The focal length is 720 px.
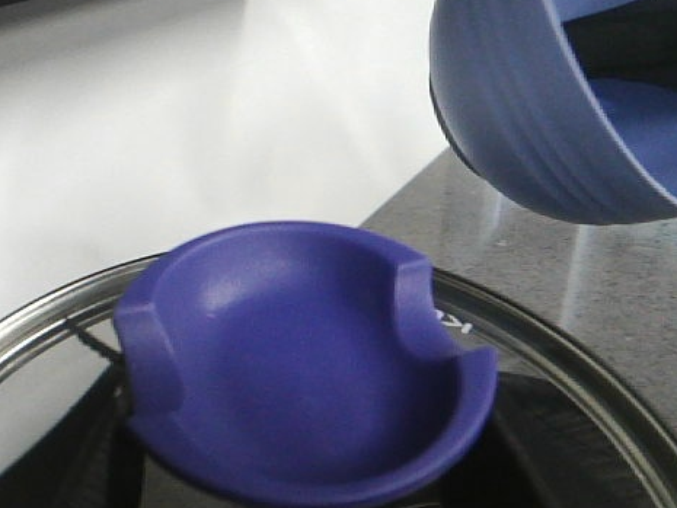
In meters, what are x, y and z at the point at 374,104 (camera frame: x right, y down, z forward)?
(0.034, -0.141, 0.673)

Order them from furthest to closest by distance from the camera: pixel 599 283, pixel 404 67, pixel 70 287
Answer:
pixel 404 67 → pixel 599 283 → pixel 70 287

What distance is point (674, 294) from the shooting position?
0.623 m

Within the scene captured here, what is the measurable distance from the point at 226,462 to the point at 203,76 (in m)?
0.380

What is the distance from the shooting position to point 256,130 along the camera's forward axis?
0.513 metres

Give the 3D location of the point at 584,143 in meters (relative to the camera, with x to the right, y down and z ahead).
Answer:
(0.083, -0.038, 0.246)

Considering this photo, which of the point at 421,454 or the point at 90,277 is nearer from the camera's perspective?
the point at 421,454

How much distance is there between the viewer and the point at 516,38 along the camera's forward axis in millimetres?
246

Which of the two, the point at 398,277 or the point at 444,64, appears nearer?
the point at 398,277

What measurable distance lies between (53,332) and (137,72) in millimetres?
259

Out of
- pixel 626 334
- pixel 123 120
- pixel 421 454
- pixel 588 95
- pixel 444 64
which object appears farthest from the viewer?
pixel 626 334

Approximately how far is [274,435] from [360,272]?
0.032 metres

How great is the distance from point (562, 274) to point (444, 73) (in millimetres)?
412

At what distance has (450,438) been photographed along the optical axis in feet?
0.300

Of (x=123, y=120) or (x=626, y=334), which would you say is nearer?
(x=123, y=120)

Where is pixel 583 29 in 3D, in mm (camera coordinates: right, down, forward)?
(116, -107, 346)

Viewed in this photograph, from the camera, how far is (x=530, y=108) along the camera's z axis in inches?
9.86

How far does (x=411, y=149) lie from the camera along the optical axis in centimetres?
79.0

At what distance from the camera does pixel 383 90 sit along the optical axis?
0.683 m

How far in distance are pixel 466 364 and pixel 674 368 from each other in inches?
19.40

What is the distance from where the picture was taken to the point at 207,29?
434 millimetres

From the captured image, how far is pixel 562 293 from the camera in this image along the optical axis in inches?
24.53

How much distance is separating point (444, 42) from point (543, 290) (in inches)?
15.44
